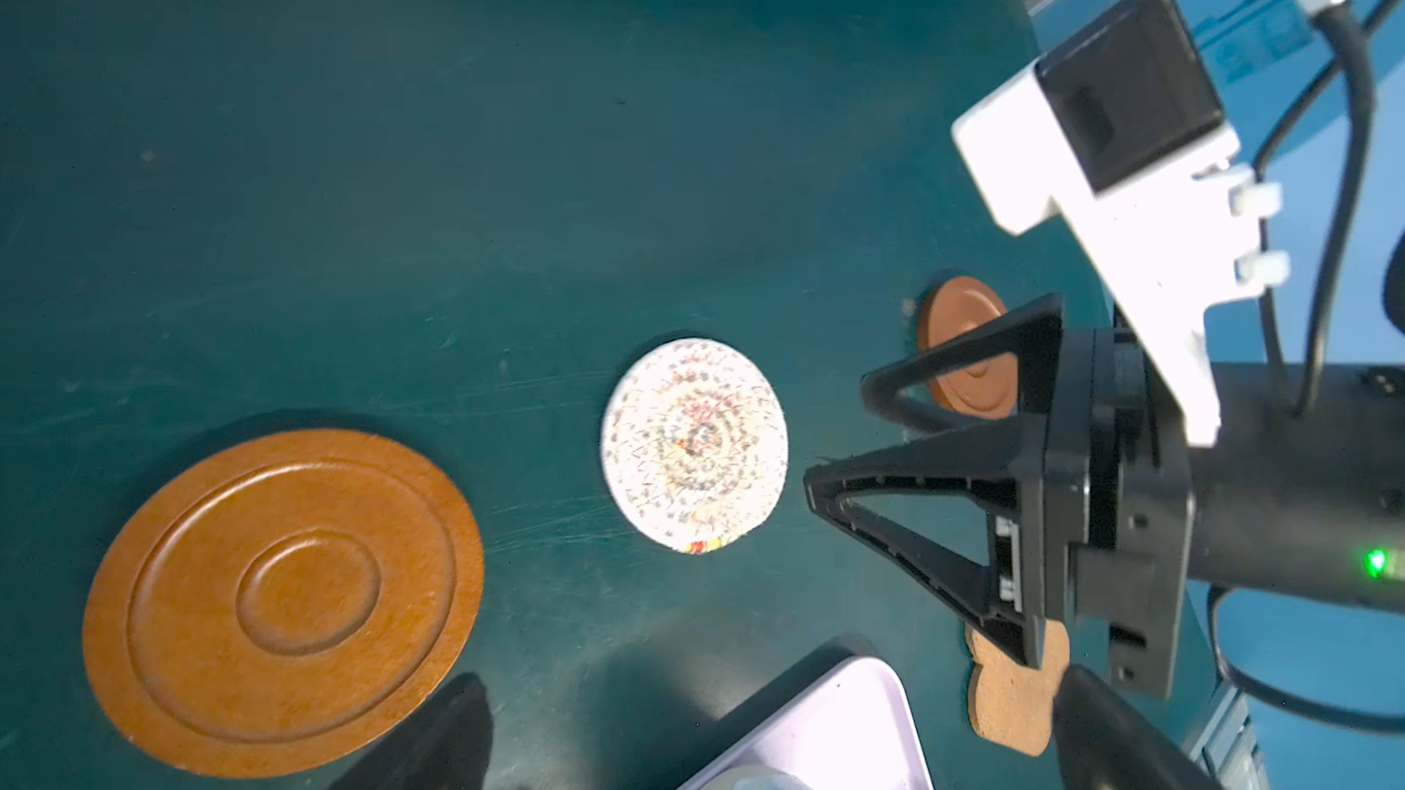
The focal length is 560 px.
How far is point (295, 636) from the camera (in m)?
0.197
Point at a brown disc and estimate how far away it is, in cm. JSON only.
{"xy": [290, 578], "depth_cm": 19.9}
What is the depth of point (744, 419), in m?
0.310
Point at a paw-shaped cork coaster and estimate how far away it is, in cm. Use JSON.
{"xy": [1013, 693], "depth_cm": 39.6}
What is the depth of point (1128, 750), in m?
0.073
